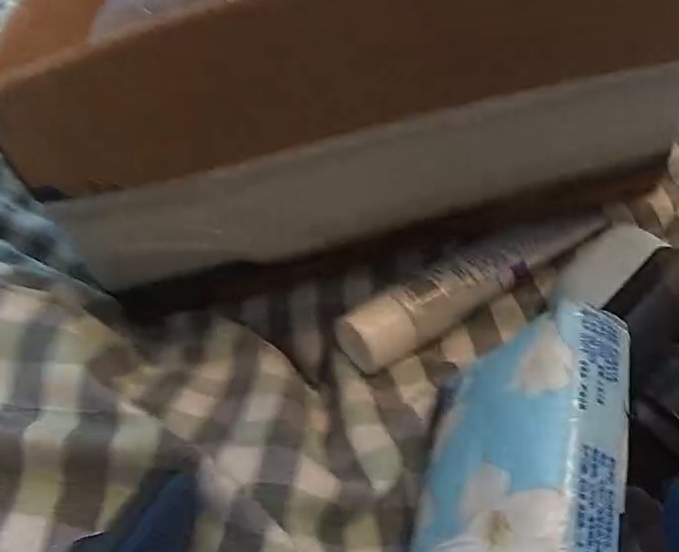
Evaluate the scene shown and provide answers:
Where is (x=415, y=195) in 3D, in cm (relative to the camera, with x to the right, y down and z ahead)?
(2.3, -2.5, 18.4)

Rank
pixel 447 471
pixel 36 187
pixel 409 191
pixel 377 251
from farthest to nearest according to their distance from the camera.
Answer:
pixel 377 251
pixel 409 191
pixel 36 187
pixel 447 471

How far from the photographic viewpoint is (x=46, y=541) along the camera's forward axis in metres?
0.10

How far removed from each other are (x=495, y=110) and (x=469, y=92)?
1.2cm

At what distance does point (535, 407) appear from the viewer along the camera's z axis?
11.6cm

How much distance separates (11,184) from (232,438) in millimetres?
149

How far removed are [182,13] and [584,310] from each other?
0.372ft

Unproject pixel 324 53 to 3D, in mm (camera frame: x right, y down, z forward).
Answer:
(-5, -54, 141)

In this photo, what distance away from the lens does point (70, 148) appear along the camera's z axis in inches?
5.73

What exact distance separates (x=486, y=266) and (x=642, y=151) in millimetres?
72

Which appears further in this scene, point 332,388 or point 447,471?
point 332,388

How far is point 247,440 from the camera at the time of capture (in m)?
0.14

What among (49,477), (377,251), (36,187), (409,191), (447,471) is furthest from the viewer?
(377,251)

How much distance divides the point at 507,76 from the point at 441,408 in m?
0.09

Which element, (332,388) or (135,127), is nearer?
(135,127)

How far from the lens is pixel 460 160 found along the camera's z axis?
0.18 metres

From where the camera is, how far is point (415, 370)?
0.579 feet

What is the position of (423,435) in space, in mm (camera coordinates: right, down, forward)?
(21, 40, 147)

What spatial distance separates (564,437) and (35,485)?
0.10 metres

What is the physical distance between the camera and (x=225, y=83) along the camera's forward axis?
0.14 metres

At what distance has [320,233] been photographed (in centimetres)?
18.8

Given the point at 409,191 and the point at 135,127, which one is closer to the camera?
the point at 135,127

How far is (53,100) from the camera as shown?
0.13 meters
